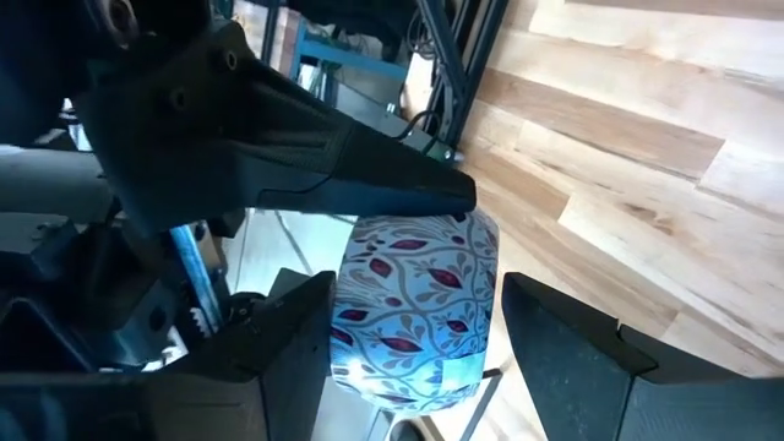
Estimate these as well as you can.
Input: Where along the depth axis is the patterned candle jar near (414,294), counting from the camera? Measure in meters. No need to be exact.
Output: 0.09 m
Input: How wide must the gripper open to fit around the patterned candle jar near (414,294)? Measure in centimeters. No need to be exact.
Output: 4 cm
